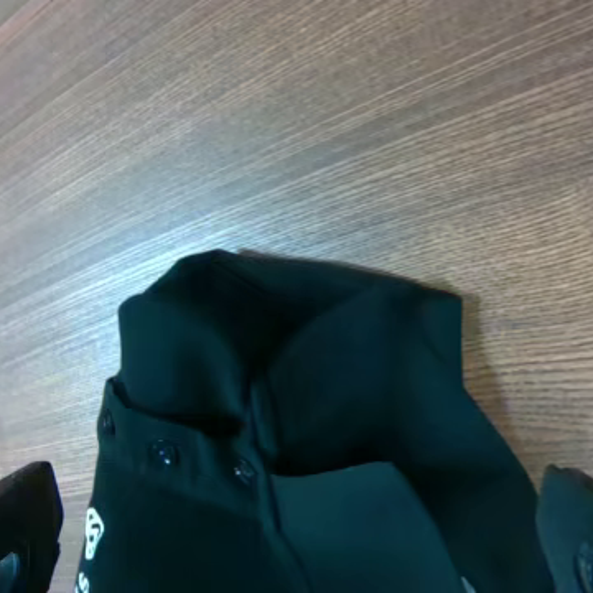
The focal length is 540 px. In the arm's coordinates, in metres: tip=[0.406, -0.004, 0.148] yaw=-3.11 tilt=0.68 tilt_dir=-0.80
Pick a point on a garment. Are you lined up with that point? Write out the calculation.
Garment: pixel (267, 414)
Going straight down, the gripper lands at: (485, 393)
Offset right in the image: about -0.089 m
Offset up in the image: about -0.011 m
Image right, in the arm's axes = (cos(yaw), sin(yaw)) = (cos(-3.11), sin(-3.11)) = (-1.000, -0.032)
Image up, in the arm's axes = (-sin(yaw), cos(yaw)) = (0.032, -1.000)
Move = offset right * image right + offset up * image up = -0.089 * (-1.000, -0.032) + (-0.011) * (0.032, -1.000) = (0.089, 0.014) m
Target = tip + move = (0.406, -0.004) + (0.089, 0.014) = (0.495, 0.010) m
Distance to move = sqrt(0.089^2 + 0.014^2) = 0.090 m
Lined up (within 0.02 m)? 0.090 >= 0.02, so no
